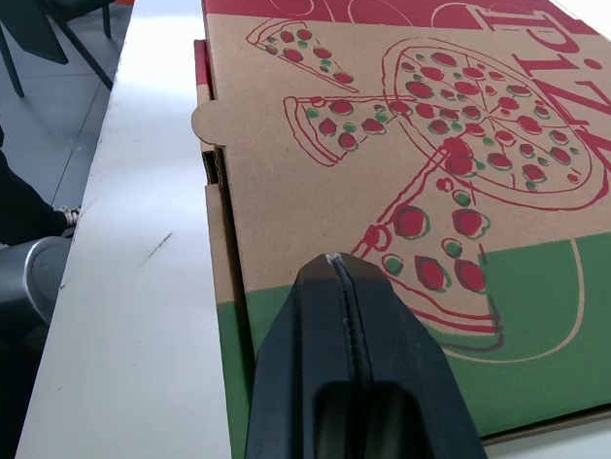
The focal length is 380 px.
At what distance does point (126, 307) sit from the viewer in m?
0.168

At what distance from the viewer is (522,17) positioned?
0.193 m

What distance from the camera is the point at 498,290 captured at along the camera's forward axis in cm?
10.8

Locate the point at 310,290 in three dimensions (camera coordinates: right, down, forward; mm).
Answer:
(1, 12, 76)

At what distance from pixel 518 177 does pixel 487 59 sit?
0.070 meters

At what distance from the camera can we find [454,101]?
15.2 cm

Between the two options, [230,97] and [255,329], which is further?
[230,97]

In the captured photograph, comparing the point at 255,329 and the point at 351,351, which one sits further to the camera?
the point at 255,329

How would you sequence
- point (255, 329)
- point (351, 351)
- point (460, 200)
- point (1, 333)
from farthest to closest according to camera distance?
point (1, 333) → point (460, 200) → point (255, 329) → point (351, 351)

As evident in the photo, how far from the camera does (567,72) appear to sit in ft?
0.555

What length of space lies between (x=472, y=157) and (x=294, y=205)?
0.070m

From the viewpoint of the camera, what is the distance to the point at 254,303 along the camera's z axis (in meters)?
0.091

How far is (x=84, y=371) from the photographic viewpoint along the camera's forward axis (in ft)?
0.493

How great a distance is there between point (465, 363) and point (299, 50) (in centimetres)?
13.1

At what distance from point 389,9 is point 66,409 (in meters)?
0.225

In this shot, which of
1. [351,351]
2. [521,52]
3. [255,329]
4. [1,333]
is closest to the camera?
[351,351]

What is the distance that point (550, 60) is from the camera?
17.3 centimetres

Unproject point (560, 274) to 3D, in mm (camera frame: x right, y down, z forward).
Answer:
(76, 14, 112)

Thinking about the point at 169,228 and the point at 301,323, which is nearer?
the point at 301,323

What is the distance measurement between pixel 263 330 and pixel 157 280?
10.8 centimetres

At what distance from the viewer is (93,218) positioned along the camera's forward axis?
19.6 cm

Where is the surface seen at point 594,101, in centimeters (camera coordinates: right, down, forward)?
(12.3, -5.5, 16.0)

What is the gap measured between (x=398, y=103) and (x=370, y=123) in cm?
1.8
